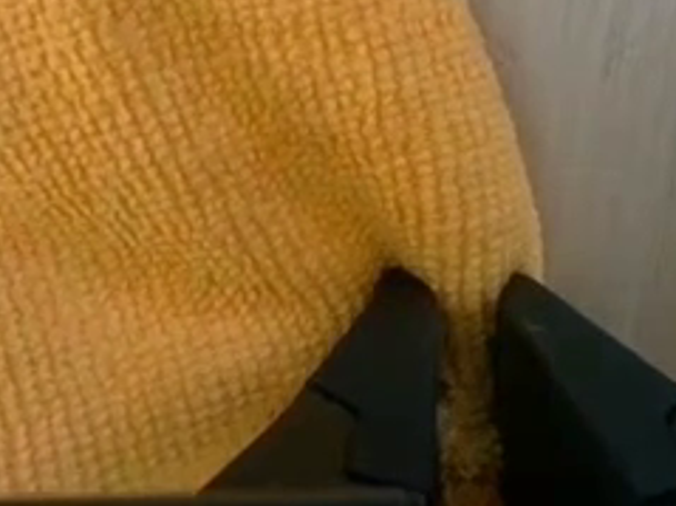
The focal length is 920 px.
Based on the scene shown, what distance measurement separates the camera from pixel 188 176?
99mm

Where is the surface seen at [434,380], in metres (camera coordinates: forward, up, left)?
(0.080, -0.011, -0.008)

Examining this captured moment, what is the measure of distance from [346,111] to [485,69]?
0.015 meters

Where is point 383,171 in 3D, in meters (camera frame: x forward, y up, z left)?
(0.095, 0.009, -0.005)

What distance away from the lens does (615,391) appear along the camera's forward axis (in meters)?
0.075

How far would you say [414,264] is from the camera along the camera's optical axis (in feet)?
0.324

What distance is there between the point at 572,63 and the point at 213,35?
1.57 inches

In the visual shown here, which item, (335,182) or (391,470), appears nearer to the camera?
(391,470)

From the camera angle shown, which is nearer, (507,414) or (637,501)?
(637,501)

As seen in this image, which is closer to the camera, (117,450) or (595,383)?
(595,383)

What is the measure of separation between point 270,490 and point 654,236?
59mm

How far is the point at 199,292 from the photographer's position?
10.5 cm

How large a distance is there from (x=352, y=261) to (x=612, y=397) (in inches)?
1.42

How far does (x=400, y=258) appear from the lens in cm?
9.9

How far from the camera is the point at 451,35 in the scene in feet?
0.307

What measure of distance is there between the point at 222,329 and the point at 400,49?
38 millimetres

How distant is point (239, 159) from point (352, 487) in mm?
47

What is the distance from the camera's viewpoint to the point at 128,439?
10.8 centimetres

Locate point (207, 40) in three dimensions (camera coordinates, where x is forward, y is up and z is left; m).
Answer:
(0.097, 0.023, 0.014)

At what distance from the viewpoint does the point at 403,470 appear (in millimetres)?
64

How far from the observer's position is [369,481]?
0.062 meters
